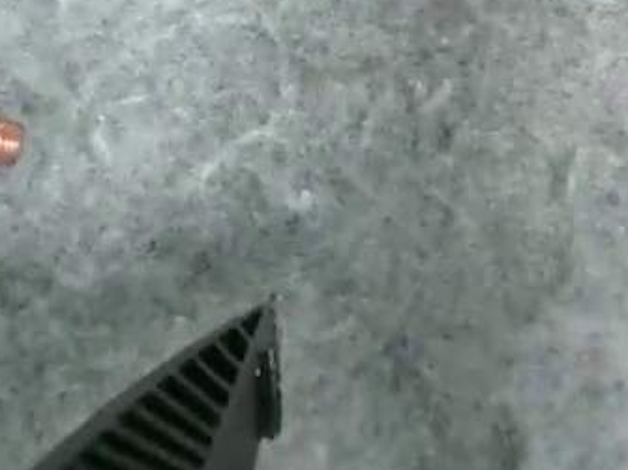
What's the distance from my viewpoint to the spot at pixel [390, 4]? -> 20.1 cm
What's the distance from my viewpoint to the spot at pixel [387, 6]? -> 20.0 cm
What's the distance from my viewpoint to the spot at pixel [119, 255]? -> 17.0 cm
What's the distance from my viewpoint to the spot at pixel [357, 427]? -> 17.4 cm
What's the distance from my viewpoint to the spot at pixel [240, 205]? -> 17.9 cm
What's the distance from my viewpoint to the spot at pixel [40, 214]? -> 16.8 cm
